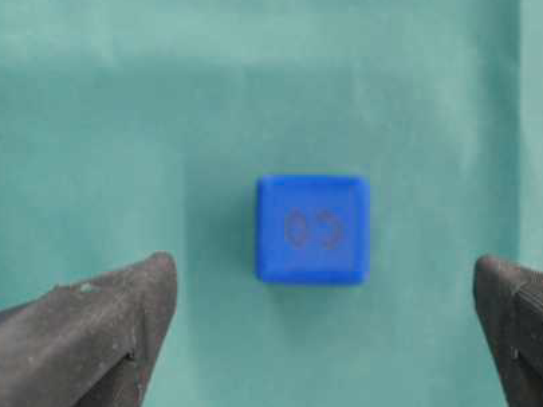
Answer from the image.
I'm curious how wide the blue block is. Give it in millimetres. 40 millimetres.
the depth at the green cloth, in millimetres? 342 millimetres.
